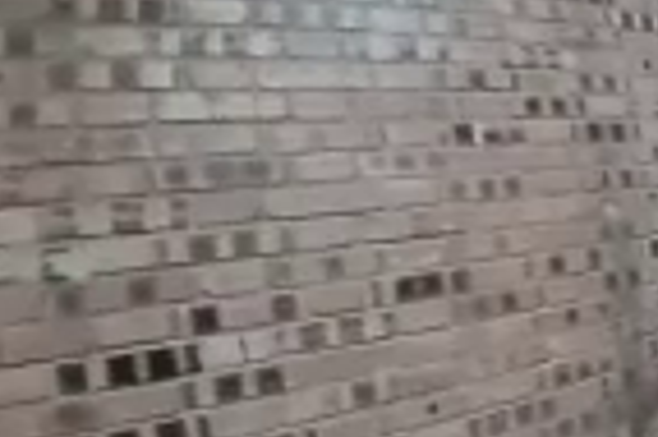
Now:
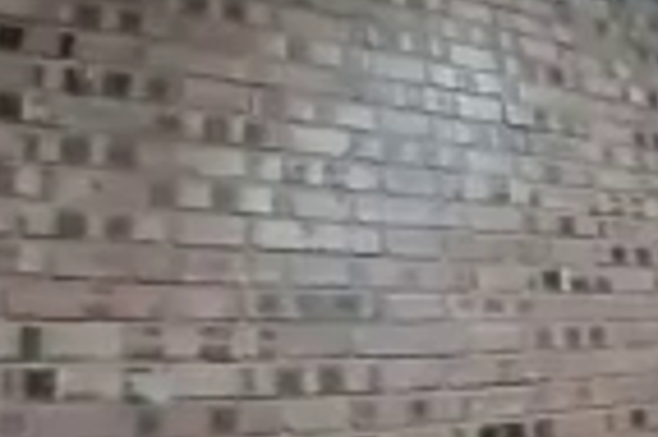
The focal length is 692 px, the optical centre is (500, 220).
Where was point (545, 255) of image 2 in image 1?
[456, 110]
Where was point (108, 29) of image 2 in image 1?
out of view
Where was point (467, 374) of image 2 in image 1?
[381, 230]
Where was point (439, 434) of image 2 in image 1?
[356, 288]
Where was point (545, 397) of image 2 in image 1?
[461, 248]
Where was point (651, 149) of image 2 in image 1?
out of view
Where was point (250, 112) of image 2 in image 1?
out of view
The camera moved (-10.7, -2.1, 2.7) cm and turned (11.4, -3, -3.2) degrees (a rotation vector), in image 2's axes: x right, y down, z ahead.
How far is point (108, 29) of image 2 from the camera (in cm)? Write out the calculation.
In image 1: out of view, so can't triangulate
Depth by eye ≈ 106.5 cm
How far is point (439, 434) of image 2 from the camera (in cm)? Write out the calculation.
In image 1: (356, 288)
Lens distortion: small
With the camera's turn undone = (356, 288) rotated by (-11.4, 3, 3.2) degrees = (381, 423)
Shift in x = 381 − 439 = -58 px
Pixels from centre = 381 − 500 = -119 px
Depth = (focal length × move right − pixels from centre × move ahead) ÷ shift = (692 × (-10.7) − (-119) × 2.7) ÷ (-58) = (-7404.4 − (-321.3)) ÷ (-58) = -7083.1 ÷ (-58) = 122.1 cm
